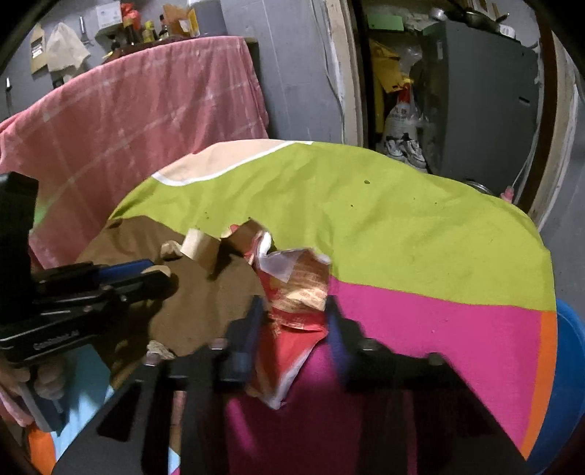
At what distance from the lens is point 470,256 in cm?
11.2

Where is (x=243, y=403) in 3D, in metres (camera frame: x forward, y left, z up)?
(0.089, 0.023, -0.080)

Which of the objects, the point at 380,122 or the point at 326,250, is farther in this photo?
the point at 380,122

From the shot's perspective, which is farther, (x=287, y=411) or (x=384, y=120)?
(x=384, y=120)

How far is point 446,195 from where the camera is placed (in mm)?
161

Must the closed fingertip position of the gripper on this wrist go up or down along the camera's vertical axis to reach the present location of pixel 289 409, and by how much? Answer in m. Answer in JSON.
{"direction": "down", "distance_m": 0.042}

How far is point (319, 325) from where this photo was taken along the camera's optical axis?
0.353 ft

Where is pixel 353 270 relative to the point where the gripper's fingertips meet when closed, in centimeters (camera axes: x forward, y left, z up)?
(0.8, -3.8, 1.9)

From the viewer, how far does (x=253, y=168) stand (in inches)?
9.97

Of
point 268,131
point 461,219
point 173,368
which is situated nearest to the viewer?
point 173,368

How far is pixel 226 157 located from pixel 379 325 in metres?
0.258

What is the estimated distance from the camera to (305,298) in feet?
0.344

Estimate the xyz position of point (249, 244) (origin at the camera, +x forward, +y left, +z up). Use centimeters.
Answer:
(15.5, 2.8, -0.1)

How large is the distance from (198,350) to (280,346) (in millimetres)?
46

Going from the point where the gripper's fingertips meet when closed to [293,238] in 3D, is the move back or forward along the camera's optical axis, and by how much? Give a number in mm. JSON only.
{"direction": "forward", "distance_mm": 39}

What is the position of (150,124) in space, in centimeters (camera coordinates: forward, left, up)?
(27.1, 22.5, 19.2)

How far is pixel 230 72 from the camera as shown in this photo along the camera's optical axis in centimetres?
38.0

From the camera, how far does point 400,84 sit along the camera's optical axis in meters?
1.012

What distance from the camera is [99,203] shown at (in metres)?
0.246

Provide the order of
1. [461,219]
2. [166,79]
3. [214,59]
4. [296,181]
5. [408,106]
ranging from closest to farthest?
[461,219] → [296,181] → [166,79] → [214,59] → [408,106]

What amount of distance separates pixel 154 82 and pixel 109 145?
12.9 centimetres

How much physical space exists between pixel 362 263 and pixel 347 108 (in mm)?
546

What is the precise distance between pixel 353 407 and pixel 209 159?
0.295 meters

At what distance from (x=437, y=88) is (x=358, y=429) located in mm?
1191

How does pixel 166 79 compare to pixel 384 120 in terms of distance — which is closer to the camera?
pixel 166 79

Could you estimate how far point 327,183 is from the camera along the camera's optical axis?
0.209 m

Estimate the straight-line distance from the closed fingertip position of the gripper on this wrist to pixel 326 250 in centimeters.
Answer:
4.6
